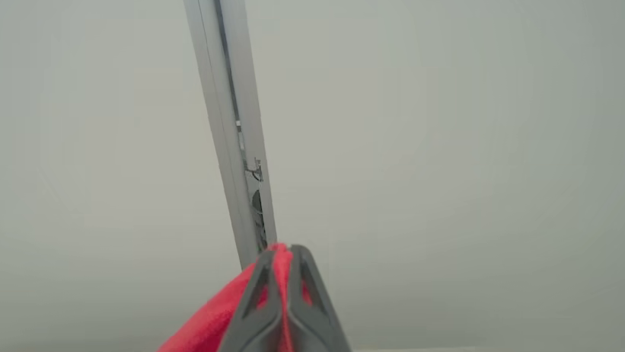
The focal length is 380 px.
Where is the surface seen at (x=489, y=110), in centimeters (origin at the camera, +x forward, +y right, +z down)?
(50.1, 21.9, -8.0)

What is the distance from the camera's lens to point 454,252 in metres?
0.565

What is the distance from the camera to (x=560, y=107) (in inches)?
19.32

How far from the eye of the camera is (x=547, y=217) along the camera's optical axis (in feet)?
1.750

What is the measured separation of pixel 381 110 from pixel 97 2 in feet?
1.311

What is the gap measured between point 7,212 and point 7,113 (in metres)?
0.182

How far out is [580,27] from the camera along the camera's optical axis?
46.3 cm

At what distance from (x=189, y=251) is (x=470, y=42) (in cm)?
50.0

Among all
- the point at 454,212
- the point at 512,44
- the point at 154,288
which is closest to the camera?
the point at 512,44

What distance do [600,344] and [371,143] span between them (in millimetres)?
487

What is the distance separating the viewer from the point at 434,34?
0.482m

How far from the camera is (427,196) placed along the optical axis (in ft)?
1.783

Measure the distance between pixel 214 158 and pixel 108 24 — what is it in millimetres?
224

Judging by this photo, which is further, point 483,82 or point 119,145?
point 119,145

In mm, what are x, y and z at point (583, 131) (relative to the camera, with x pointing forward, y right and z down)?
(496, 333, -53)

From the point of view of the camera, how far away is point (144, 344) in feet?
2.227

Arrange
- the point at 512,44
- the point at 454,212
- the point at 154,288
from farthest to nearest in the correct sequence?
the point at 154,288, the point at 454,212, the point at 512,44

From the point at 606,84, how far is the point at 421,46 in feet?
0.723

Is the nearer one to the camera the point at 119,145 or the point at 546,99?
the point at 546,99

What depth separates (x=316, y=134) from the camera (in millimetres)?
536

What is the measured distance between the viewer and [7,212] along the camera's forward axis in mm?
610

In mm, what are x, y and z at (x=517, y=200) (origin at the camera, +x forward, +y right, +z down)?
(531, 276, 35)

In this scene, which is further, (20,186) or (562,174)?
(20,186)
